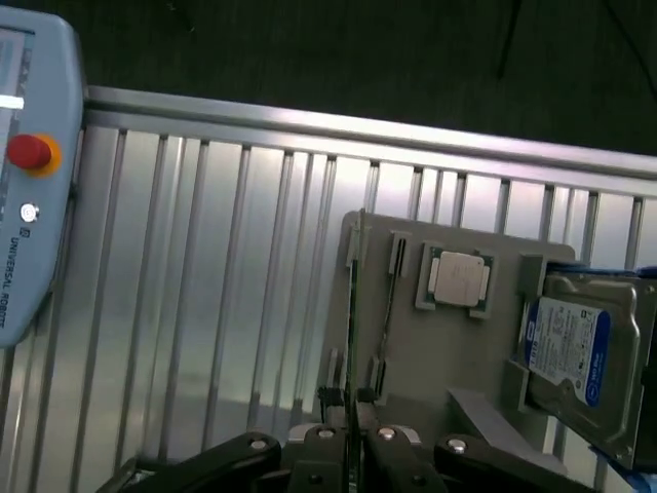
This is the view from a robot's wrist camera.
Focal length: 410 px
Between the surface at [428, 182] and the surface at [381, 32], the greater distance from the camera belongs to the surface at [381, 32].
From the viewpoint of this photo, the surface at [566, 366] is 27.3 centimeters away.
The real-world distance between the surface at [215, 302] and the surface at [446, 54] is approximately 116.2 centimeters.
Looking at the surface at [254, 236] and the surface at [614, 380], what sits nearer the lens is the surface at [614, 380].
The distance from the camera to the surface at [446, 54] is 121.9 centimeters.
